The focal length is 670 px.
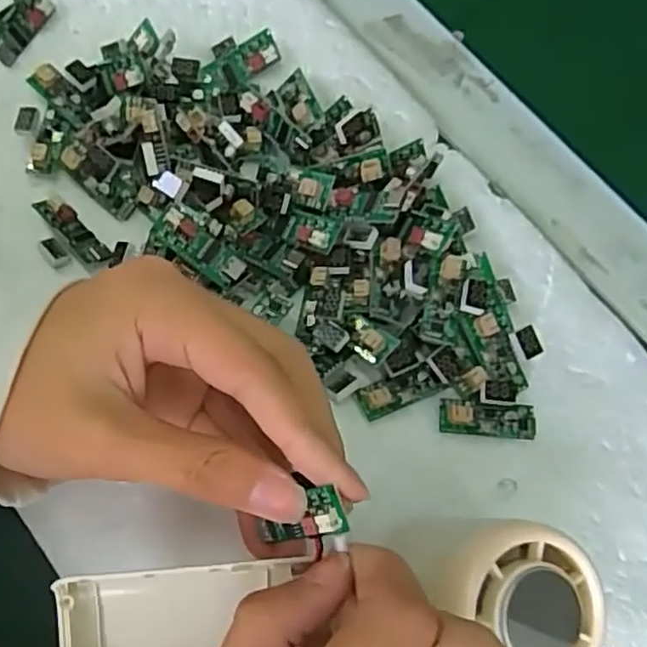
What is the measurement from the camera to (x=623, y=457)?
290 mm

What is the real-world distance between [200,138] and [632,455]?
0.725 ft

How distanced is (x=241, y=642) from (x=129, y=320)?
9.7cm

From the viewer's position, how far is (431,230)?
292 mm

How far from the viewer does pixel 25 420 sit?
18.8cm

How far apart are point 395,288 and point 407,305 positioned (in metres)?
0.014

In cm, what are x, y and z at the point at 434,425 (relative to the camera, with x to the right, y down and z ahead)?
(4.4, 4.4, 28.3)

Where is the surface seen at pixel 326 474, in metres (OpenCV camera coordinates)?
(0.000, 0.045, 0.192)

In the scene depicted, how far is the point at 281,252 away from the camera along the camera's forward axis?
0.291 m

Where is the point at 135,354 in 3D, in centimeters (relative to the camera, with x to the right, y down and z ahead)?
(-5.7, 1.1, 19.8)

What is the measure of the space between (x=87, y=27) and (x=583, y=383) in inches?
10.95

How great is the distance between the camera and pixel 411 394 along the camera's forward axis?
28.1cm

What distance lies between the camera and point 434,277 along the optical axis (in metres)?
0.289

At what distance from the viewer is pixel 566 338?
30.5 centimetres

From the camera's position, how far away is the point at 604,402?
0.297 metres

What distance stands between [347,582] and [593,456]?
0.150 meters

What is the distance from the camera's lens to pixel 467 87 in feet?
1.191
